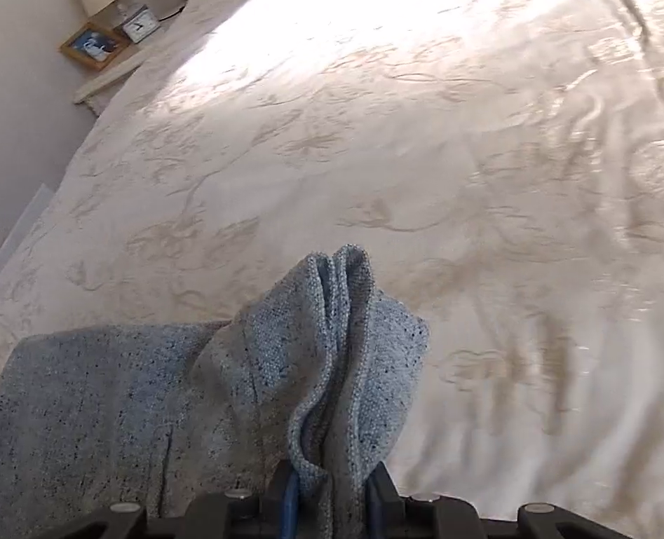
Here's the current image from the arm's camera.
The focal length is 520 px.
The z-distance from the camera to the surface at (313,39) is 27.4 inches.
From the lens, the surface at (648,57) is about 14.7 inches away.
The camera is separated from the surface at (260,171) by 19.7 inches.
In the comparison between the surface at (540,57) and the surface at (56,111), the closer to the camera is the surface at (540,57).
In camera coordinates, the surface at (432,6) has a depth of 24.0 inches.
